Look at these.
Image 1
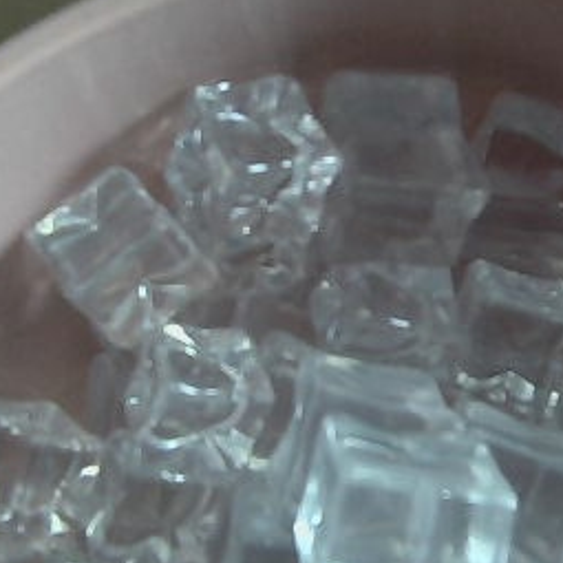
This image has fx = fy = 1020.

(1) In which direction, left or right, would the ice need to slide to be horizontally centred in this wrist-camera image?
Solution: right
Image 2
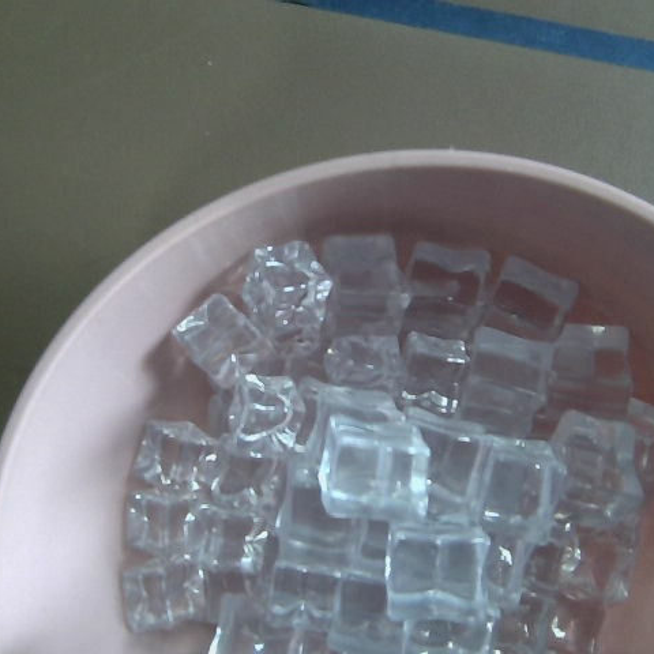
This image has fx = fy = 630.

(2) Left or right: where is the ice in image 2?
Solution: left
